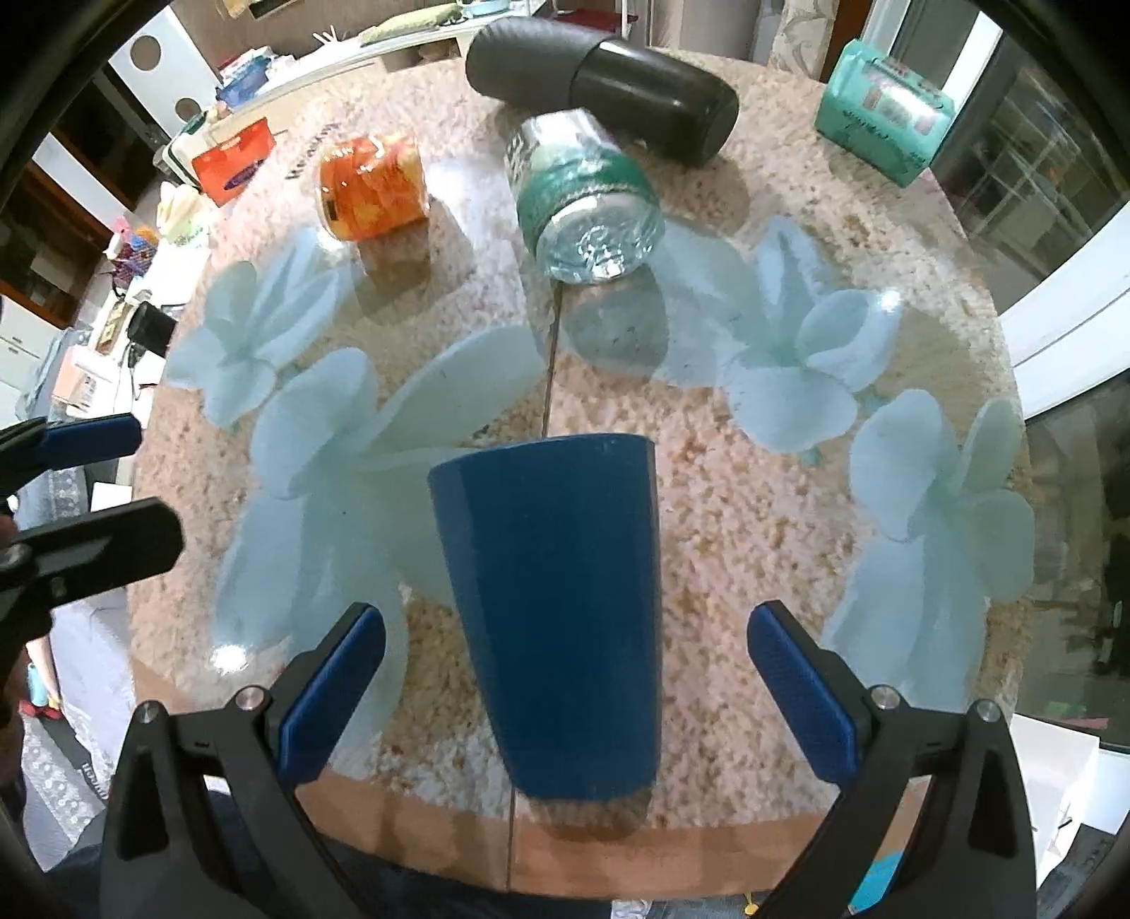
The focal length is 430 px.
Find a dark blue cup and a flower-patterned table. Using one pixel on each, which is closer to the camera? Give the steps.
Dark blue cup: pixel (558, 609), depth ≈ 11.2 cm
Flower-patterned table: pixel (742, 495), depth ≈ 18.1 cm
Depths: 11.2 < 18.1
Answer: dark blue cup
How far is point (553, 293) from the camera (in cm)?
20.5
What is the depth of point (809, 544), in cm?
17.4
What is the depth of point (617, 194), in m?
0.144
